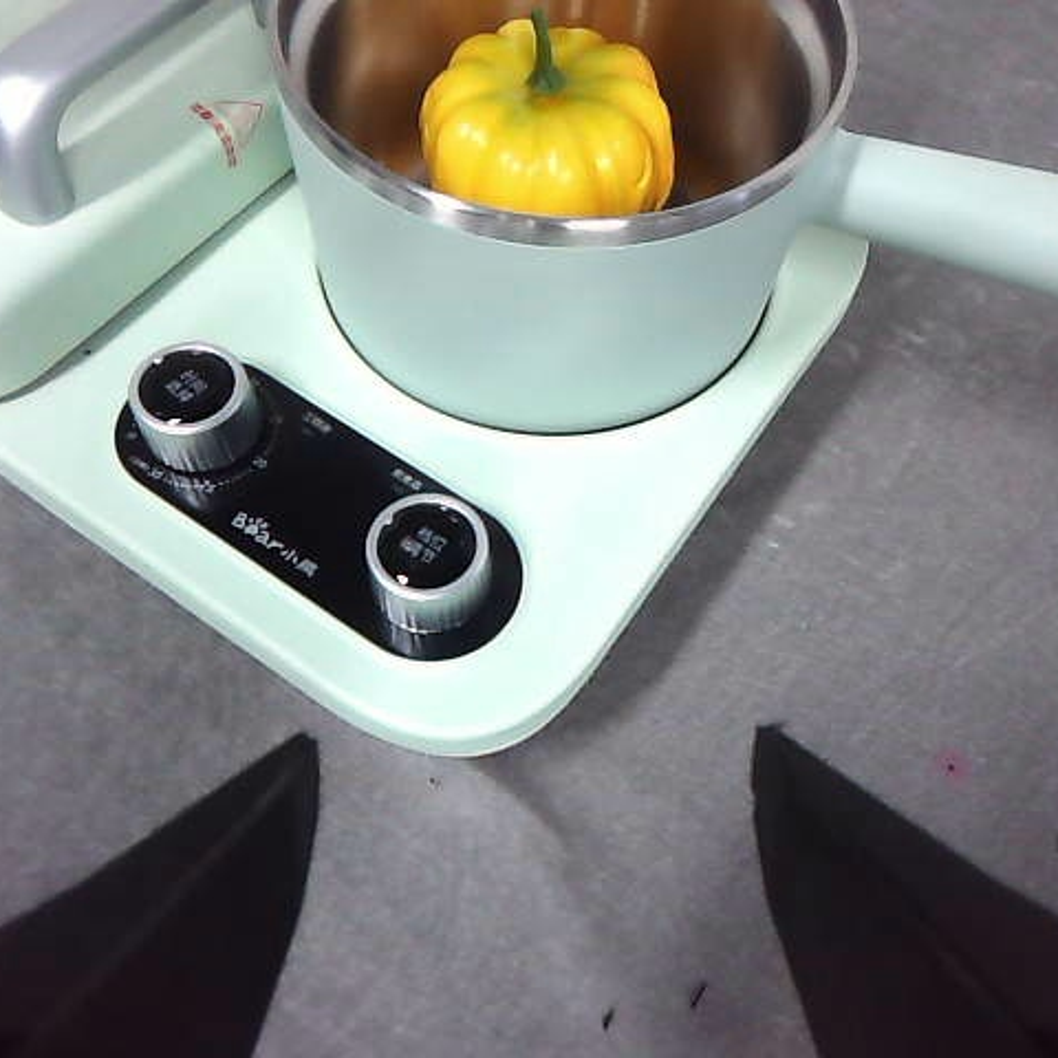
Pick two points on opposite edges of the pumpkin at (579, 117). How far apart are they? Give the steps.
Real span ≈ 7.8 cm
Endpoints: (419, 117), (668, 117)
Span in the image = 668 − 419 = 249 px
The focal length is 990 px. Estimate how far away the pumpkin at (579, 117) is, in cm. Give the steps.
Distance = focal length × real span ÷ span in the image = 990 × 7.8 ÷ 249 = 31.0 cm
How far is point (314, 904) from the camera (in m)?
0.288
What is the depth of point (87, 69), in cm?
27.7
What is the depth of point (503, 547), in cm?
28.2
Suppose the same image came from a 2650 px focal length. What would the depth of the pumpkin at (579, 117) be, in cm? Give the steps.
Distance = focal length × real span ÷ span in the image = 2650 × 7.8 ÷ 249 = 83.0 cm
